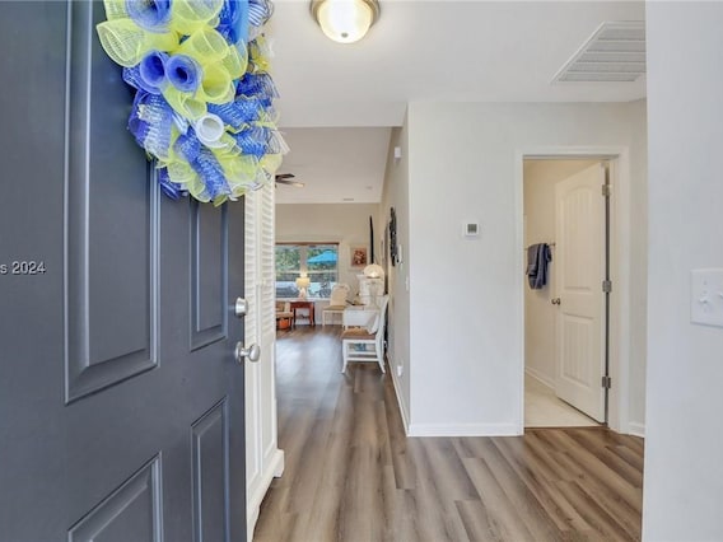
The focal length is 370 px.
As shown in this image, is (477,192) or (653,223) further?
(477,192)

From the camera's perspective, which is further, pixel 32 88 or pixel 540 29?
pixel 540 29

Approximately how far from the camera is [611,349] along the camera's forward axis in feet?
9.42

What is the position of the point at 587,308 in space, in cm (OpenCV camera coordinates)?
(184, 31, 308)

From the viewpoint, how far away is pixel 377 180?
6.15 metres

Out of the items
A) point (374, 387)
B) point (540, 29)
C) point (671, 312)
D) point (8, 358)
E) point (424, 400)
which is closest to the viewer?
point (8, 358)

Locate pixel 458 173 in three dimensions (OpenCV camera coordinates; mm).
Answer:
(716, -720, 2758)

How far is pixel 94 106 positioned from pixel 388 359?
456 cm

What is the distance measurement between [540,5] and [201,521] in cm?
239

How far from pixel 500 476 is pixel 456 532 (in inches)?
23.6

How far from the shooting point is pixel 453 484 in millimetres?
2096

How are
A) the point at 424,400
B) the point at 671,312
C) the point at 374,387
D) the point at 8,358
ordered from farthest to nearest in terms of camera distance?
1. the point at 374,387
2. the point at 424,400
3. the point at 671,312
4. the point at 8,358

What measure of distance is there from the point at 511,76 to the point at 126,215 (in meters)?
2.52

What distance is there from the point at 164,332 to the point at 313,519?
1.50 metres

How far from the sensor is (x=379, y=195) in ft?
23.8

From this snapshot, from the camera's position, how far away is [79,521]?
1.73 ft

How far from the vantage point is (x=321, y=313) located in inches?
348

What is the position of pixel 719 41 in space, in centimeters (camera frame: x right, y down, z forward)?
(72, -47, 77)

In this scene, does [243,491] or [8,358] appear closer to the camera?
[8,358]

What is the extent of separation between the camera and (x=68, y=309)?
508 mm

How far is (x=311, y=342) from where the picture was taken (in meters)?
6.44

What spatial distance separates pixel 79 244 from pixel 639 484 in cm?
280

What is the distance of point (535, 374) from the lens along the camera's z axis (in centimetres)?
415
